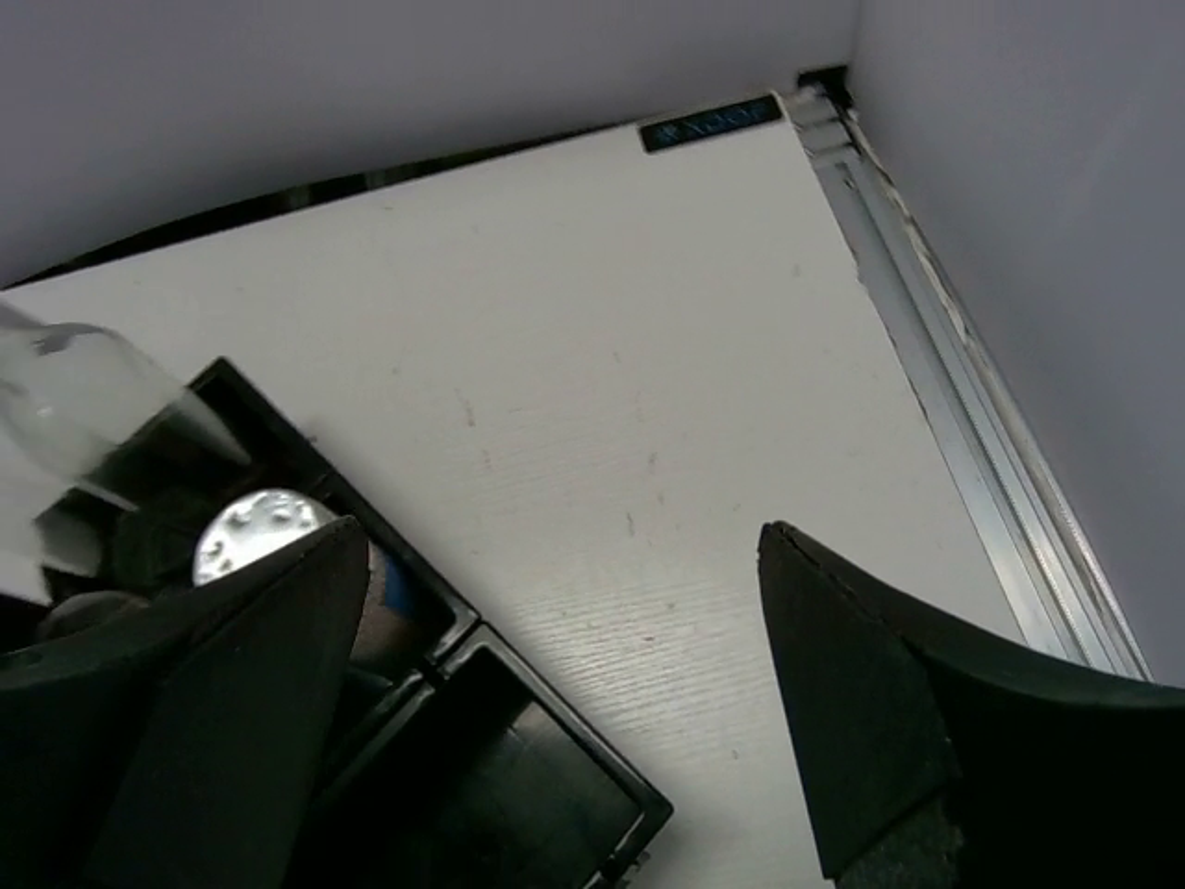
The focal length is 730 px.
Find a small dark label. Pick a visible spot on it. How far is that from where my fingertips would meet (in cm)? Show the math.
Where the fingertips would meet: pixel (562, 536), depth: about 14.9 cm
Small dark label: pixel (754, 112), depth: about 56.3 cm
Ahead = object depth - fingertip depth = 56.3 - 14.9 = 41.4 cm
Right of the fingertips: about 13.2 cm
Down from the fingertips: about -28.5 cm
Distance = sqrt(ahead^2 + right^2 + down^2) = sqrt(41.4^2 + 13.2^2 + (-28.5)^2) = 52.0 cm
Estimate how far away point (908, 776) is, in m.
0.08
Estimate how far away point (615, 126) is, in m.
0.60
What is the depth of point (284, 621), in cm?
10.8
